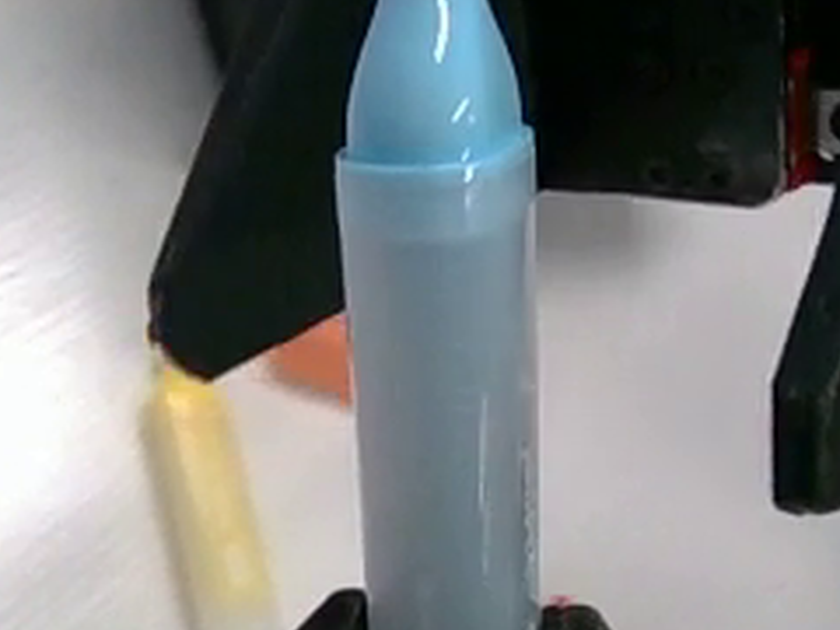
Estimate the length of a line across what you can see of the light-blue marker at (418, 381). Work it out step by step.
Physical span ≈ 1.6 cm
Endpoints: (355, 381), (533, 381)
Apparent span = 533 - 355 = 178 px
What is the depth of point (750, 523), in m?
0.527
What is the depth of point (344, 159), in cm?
11.6
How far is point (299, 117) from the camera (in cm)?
15.7
